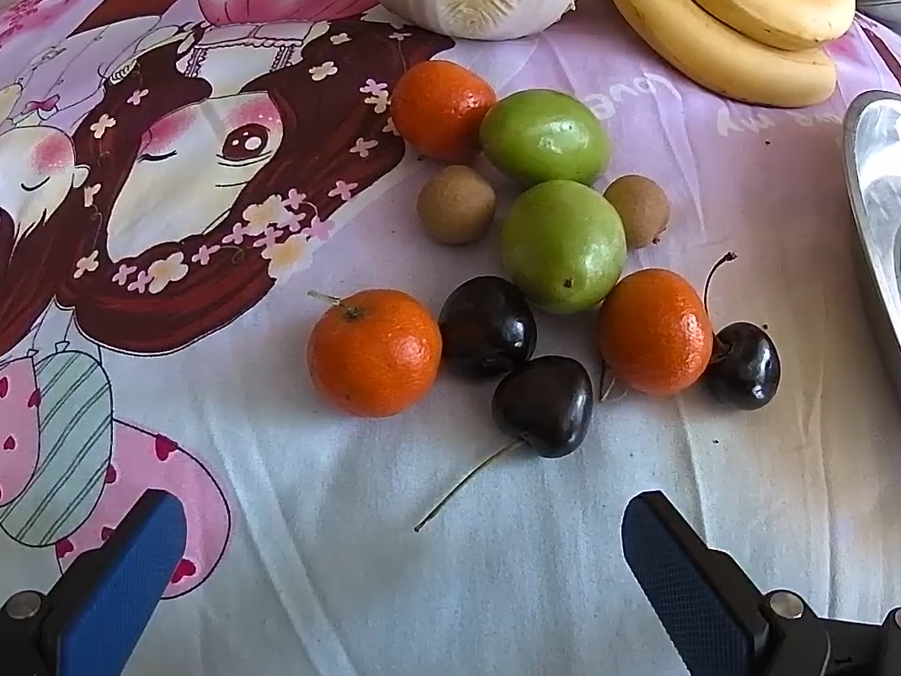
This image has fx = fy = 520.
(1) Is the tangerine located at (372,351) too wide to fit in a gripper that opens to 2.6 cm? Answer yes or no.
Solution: yes
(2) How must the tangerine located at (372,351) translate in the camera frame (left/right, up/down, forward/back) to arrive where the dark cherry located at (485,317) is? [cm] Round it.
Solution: 3 right, 1 up and 1 forward
